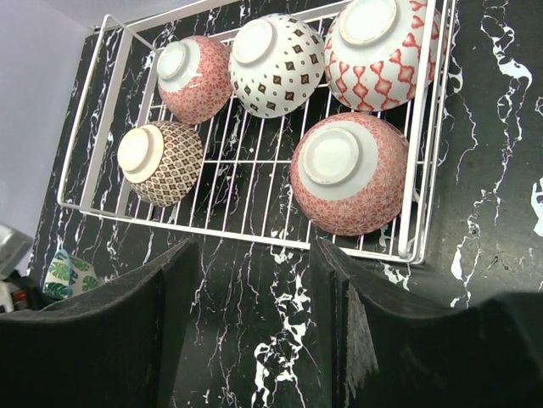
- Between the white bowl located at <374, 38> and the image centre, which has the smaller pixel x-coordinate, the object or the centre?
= the centre
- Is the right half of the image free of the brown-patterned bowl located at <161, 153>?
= yes
